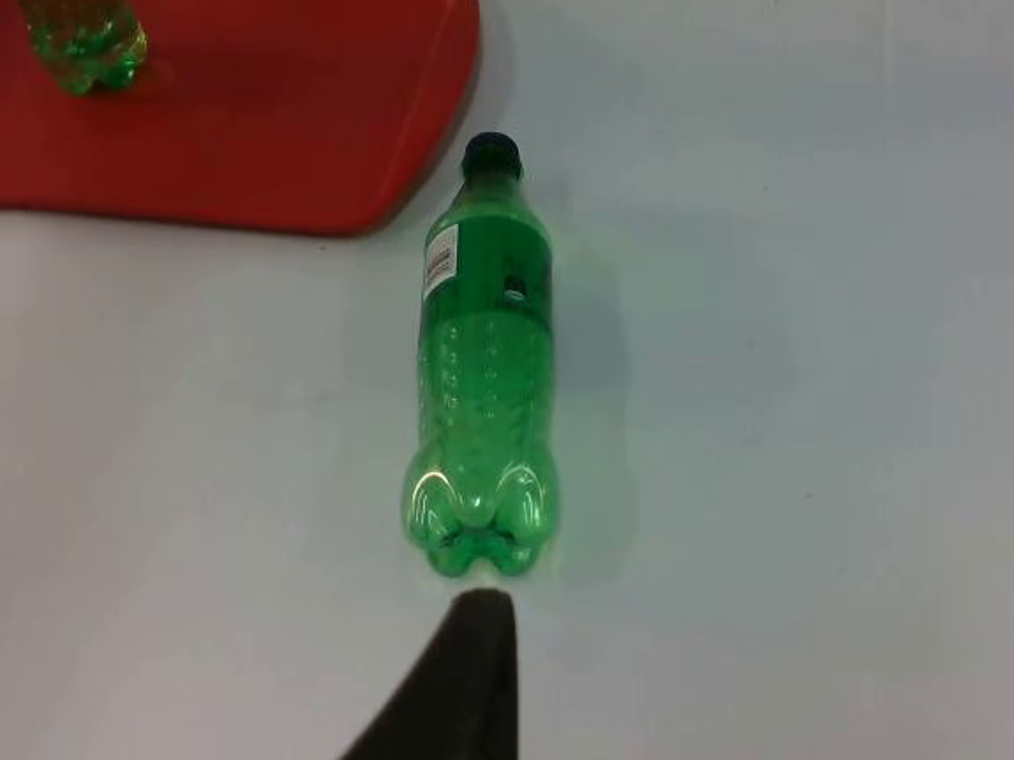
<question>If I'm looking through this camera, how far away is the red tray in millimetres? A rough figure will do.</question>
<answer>Approx. 645 mm</answer>
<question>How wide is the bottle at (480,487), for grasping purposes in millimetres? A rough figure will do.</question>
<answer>Approx. 57 mm</answer>
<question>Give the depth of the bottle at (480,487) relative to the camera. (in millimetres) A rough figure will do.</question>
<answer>Approx. 407 mm</answer>
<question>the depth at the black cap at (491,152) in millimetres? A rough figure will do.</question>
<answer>Approx. 546 mm</answer>
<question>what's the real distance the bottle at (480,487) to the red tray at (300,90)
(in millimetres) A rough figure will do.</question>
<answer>Approx. 342 mm</answer>
